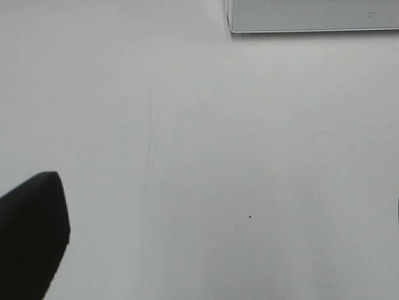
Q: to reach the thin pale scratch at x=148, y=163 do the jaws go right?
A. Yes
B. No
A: B
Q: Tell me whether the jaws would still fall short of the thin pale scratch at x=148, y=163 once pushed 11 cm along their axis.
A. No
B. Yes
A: B
